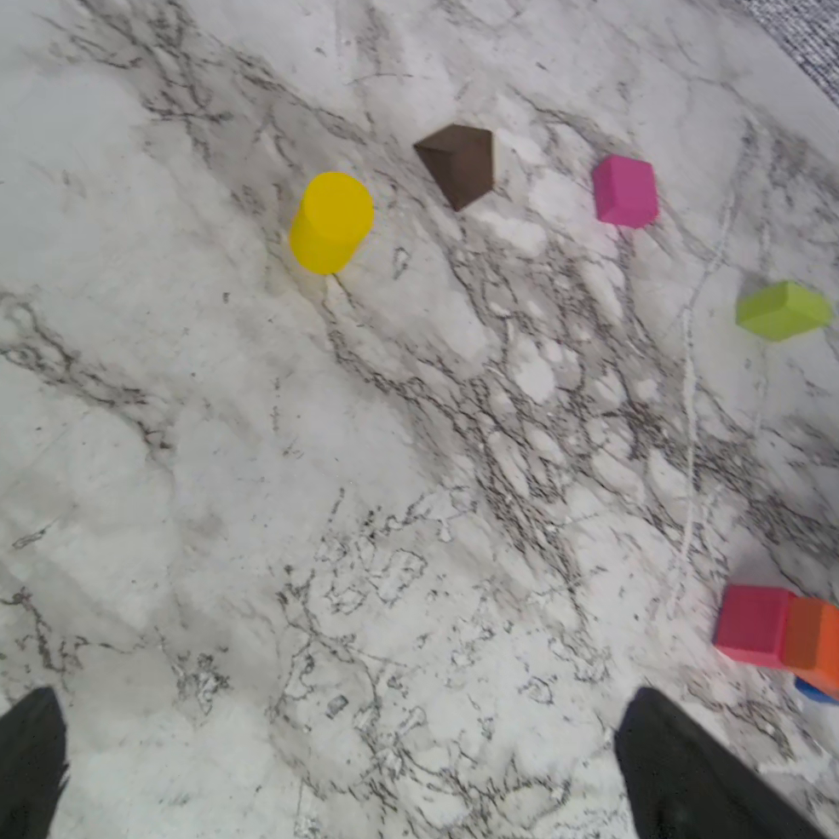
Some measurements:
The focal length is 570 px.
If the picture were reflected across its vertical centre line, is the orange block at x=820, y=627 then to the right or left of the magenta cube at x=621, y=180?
left
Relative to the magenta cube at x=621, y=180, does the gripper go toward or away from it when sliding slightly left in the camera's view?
away from
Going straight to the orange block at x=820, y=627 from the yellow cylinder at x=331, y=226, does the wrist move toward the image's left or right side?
right
